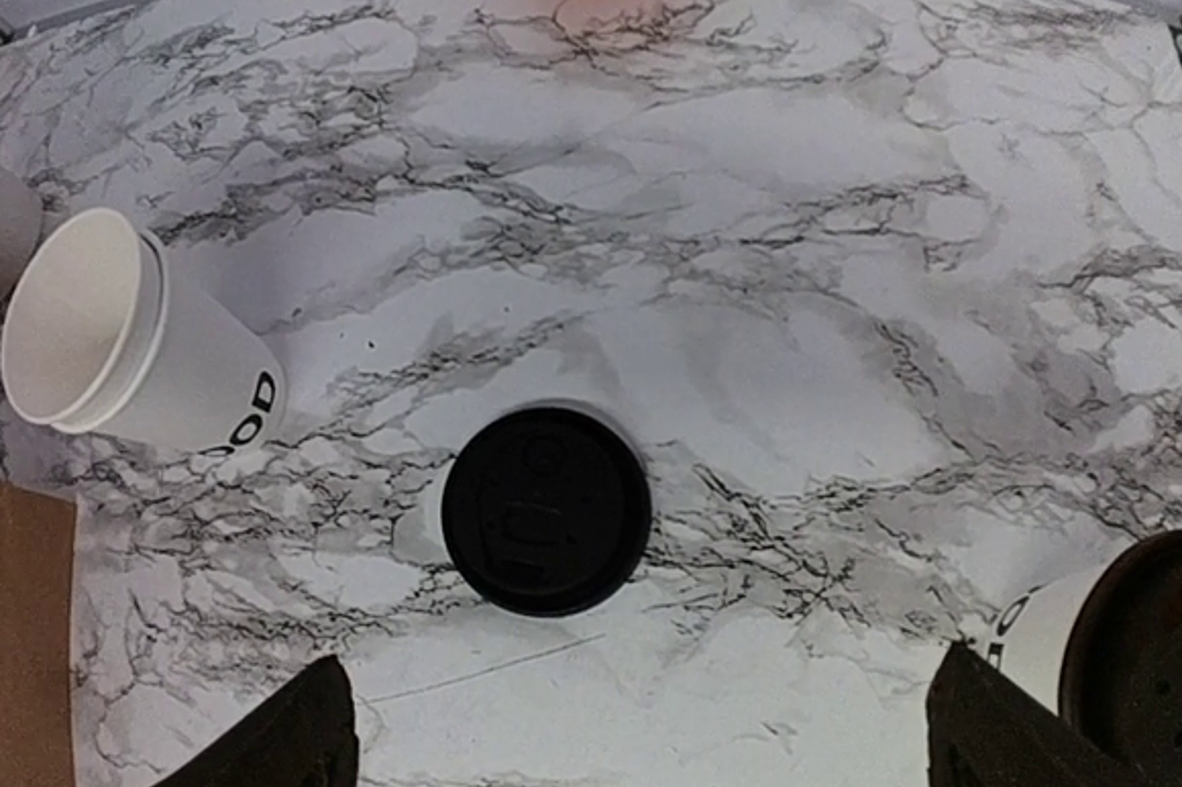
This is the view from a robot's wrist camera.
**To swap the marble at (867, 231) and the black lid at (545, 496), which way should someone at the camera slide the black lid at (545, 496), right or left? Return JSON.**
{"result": "right"}

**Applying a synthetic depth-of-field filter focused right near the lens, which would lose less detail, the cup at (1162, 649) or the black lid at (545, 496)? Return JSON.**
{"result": "the cup"}

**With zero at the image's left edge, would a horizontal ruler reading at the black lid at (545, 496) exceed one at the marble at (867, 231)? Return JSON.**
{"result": "no"}

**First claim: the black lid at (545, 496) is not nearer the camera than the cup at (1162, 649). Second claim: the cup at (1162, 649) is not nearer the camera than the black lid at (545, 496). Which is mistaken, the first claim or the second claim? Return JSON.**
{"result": "the second claim"}

